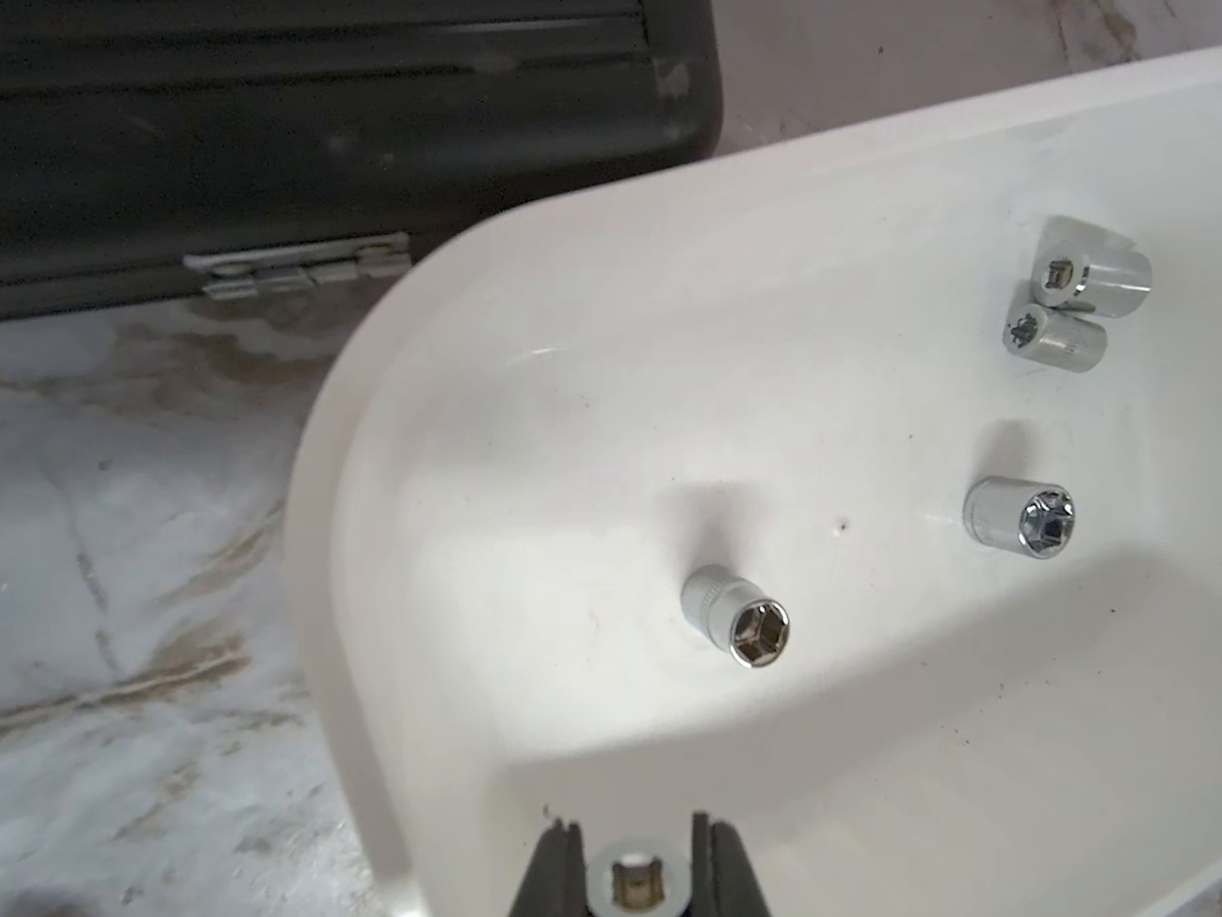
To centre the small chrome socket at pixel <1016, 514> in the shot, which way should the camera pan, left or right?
Right

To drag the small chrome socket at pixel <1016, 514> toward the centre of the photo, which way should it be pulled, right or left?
Left

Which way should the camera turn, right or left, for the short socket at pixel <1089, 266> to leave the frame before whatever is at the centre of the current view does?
Left

